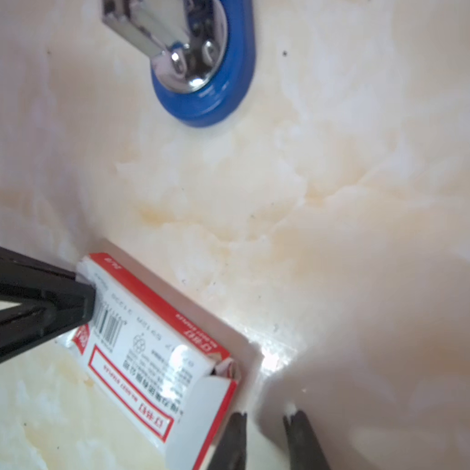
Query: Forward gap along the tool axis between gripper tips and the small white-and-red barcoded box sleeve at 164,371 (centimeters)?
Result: 1.4
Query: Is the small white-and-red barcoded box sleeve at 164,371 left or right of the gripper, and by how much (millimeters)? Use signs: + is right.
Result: -33
